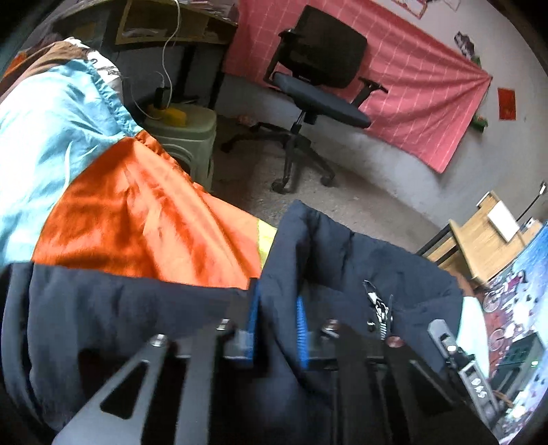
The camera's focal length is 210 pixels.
Given the spot at pixel [162, 244] and the spot at pixel [403, 206], return the one farther from the camera. Answer in a sentence.

The farther one is the spot at pixel [403, 206].

Given the spot at pixel [407, 194] and the spot at pixel [393, 147], return the one farther from the camera. Answer in a sentence.

The farther one is the spot at pixel [407, 194].

Given the spot at pixel [184, 127] and the spot at pixel [388, 267], return the one farther from the camera. Answer in a sentence.

The farther one is the spot at pixel [184, 127].

How far back from the lens is the spot at pixel [389, 266], in cm? Answer in a sentence.

It's about 18.8 cm away.

The spot at pixel [388, 267] from the spot at pixel [403, 206], distance, in cm? Tell me briefly.

About 173.5 cm.

